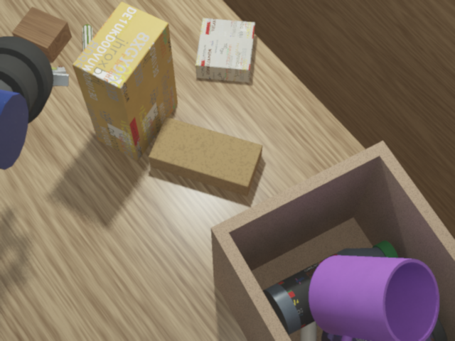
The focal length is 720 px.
Tell me if the block at (44, 32) is nearer to the camera than 2000mm. Reply YES or NO.
YES
Which one is more in the foreground, the box at (205, 156) or pixel (389, 204)?
Looks like pixel (389, 204).
Can you tell how far pixel (83, 44) is from the camera?
I'd say 984mm.
